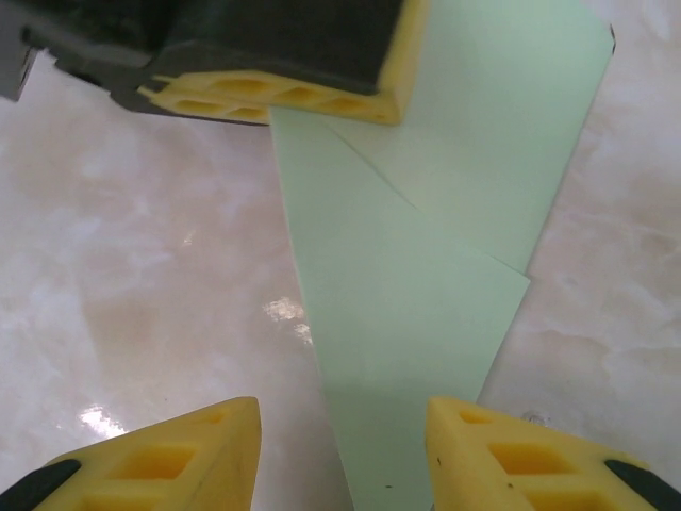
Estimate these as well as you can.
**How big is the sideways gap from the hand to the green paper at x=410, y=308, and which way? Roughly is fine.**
0.02 meters right

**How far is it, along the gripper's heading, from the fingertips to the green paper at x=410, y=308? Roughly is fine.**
approximately 0.04 meters

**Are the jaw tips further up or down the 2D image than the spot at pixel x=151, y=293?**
down

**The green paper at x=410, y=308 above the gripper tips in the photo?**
yes

